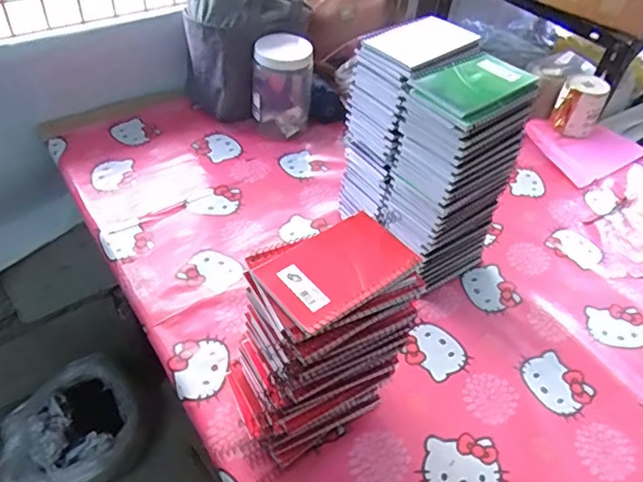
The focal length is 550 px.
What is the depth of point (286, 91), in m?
0.925
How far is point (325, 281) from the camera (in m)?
0.479
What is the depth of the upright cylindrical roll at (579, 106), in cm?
103.1
